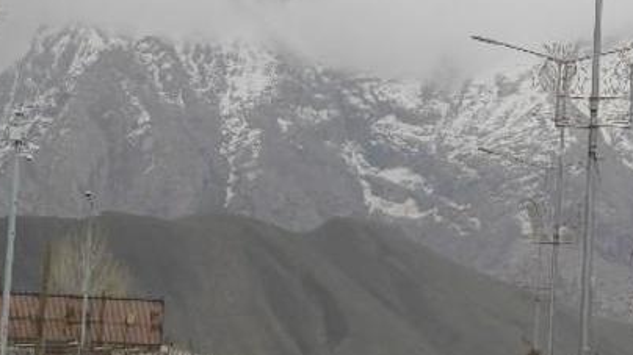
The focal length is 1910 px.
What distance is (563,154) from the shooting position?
196 ft

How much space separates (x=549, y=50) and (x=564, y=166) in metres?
10.1

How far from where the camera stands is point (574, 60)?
47.8m

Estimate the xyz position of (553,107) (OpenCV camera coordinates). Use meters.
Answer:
(6.19, -1.84, 49.68)

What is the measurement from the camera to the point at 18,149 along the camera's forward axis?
61962 millimetres

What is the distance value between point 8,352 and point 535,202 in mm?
19940

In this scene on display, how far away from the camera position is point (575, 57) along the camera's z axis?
49.5 m

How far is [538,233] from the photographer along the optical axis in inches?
2743

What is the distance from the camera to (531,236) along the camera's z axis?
72.7 m

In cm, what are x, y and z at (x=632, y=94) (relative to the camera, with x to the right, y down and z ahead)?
(761, -200, 4584)

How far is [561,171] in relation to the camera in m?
60.2

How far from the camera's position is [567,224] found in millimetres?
65258

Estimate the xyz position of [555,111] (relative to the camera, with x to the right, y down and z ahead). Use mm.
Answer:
(6077, -1673, 48440)

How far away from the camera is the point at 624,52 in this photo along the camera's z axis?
46.5m
